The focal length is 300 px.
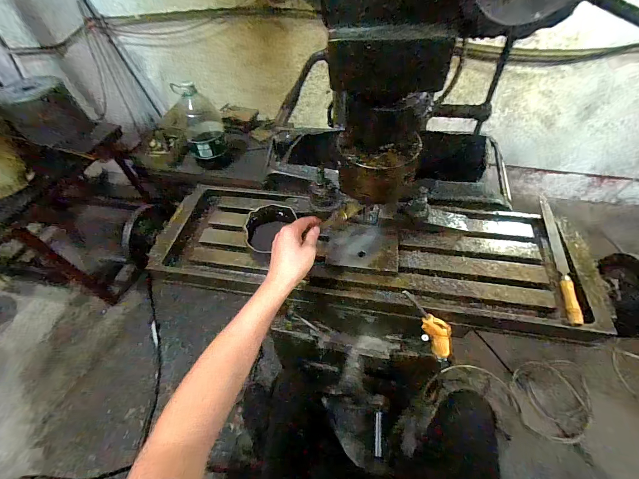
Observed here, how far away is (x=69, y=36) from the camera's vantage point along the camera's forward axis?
1623 millimetres

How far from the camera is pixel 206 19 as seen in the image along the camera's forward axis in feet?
5.102

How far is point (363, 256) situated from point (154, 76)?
6.562 ft

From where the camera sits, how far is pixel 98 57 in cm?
170.1

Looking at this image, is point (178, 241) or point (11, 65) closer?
point (178, 241)

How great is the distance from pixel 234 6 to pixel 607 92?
1769 mm

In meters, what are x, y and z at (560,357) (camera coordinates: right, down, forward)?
(0.972, 0.476, 1.197)

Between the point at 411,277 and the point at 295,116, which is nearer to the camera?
the point at 411,277

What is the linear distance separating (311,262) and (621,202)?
2145 mm

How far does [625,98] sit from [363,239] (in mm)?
1618

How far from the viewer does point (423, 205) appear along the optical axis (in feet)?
1.772

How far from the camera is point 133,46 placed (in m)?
1.716

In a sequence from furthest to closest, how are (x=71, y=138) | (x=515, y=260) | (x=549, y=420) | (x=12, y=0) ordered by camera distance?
1. (x=12, y=0)
2. (x=71, y=138)
3. (x=549, y=420)
4. (x=515, y=260)

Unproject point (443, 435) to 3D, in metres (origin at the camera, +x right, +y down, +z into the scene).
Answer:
(0.239, 0.380, 0.573)

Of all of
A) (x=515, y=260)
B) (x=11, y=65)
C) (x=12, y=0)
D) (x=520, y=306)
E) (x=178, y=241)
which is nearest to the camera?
(x=520, y=306)

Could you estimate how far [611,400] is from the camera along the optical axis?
113.7 cm

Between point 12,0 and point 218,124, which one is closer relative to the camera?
point 218,124

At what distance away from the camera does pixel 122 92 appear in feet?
5.852

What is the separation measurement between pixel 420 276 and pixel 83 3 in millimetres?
2196

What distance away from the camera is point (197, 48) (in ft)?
5.514

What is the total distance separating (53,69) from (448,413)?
2.429 metres

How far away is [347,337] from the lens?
63.6 centimetres

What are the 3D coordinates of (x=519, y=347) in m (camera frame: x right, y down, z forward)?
(0.828, 0.447, 1.230)
